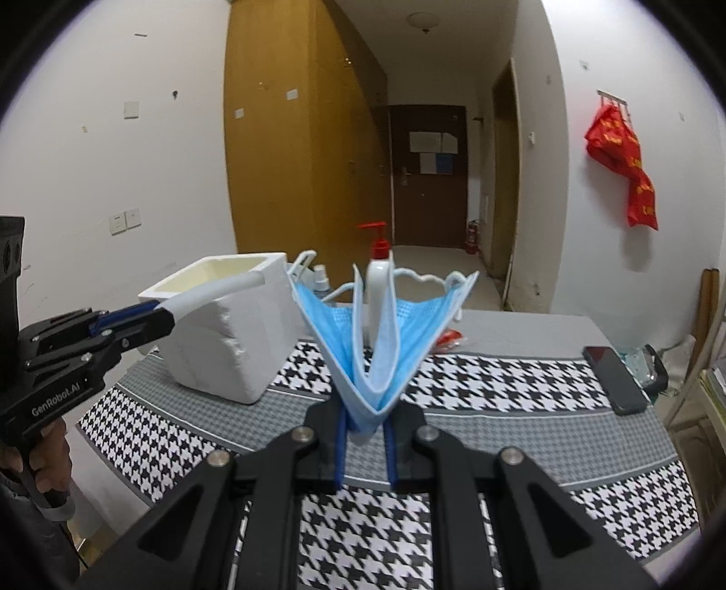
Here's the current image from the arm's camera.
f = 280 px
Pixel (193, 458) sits 0.254 meters from the camera.
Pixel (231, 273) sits 0.436 meters from the camera.
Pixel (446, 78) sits 2.651 meters from the camera.
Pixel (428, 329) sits 0.106 meters from the camera.
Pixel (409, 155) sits 3.332 meters from the camera.
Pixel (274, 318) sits 0.394 meters from the camera.
